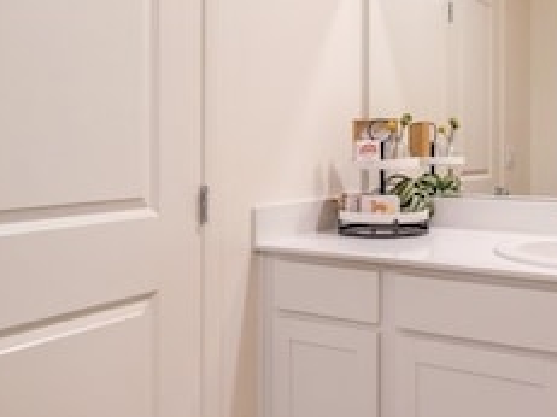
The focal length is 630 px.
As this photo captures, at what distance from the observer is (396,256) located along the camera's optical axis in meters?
1.65

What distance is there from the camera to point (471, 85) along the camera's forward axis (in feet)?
6.95

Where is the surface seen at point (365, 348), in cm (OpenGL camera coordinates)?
(25, -36, -173)

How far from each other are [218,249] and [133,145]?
391 millimetres

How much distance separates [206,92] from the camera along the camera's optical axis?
67.7 inches

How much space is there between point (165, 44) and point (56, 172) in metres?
0.41

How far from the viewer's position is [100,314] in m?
1.57

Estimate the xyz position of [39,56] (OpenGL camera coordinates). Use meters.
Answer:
(-0.47, 0.32, -1.38)

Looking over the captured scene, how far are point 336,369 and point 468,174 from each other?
82cm

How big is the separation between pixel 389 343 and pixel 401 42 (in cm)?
112

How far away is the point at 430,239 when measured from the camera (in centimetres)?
194

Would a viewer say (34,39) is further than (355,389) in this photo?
No

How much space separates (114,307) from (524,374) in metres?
0.96

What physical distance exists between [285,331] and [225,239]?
1.04ft

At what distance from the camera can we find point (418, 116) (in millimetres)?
2236

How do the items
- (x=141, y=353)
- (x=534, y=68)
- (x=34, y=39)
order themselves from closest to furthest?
(x=34, y=39), (x=141, y=353), (x=534, y=68)

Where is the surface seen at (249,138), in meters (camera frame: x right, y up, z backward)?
(-0.07, 0.21, -1.89)

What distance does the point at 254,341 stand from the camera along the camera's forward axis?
1.96 m

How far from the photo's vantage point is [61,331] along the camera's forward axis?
1.50 m

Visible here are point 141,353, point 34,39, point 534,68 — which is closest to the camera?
point 34,39

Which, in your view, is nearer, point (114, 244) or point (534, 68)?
point (114, 244)

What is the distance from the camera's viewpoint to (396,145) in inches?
82.5
